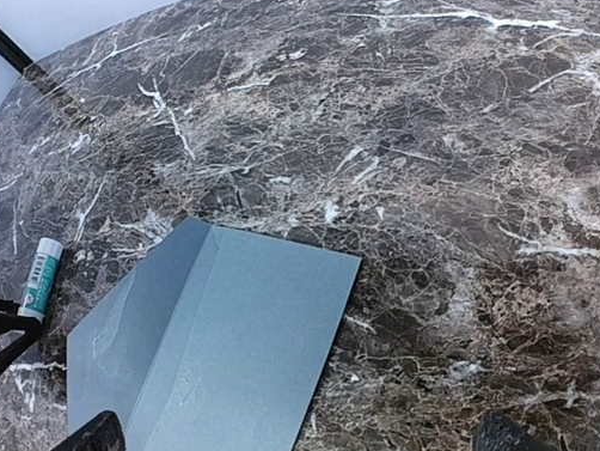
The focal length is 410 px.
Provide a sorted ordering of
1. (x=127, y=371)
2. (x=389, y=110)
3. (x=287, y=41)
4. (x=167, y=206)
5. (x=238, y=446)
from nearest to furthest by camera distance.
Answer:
1. (x=238, y=446)
2. (x=127, y=371)
3. (x=389, y=110)
4. (x=167, y=206)
5. (x=287, y=41)

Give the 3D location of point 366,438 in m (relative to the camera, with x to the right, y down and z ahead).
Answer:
(0.033, 0.105, 0.183)

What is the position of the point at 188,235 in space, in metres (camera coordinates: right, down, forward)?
(-0.076, 0.006, 0.270)

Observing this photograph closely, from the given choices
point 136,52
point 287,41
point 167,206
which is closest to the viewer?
point 167,206

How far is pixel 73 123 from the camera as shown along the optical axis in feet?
1.441

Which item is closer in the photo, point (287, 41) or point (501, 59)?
point (501, 59)

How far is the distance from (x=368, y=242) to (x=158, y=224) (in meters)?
0.163

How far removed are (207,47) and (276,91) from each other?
13.5 cm

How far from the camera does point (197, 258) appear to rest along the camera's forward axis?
0.270m

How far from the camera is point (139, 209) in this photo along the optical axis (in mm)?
317

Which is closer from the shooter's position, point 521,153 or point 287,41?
point 521,153

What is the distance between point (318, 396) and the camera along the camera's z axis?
202 mm

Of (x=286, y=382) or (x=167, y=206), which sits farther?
(x=167, y=206)

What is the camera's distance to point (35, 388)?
27.5cm

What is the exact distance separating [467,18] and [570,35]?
8.6 cm

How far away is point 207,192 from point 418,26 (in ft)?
0.709

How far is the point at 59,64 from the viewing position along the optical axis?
57.4 cm

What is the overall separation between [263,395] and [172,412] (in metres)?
0.063

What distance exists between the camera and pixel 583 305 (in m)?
0.171

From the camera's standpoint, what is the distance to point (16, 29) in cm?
61.4

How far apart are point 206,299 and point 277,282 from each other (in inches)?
1.98

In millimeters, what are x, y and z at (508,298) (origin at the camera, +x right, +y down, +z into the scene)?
(107, 37, 189)

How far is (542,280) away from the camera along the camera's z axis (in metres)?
0.186
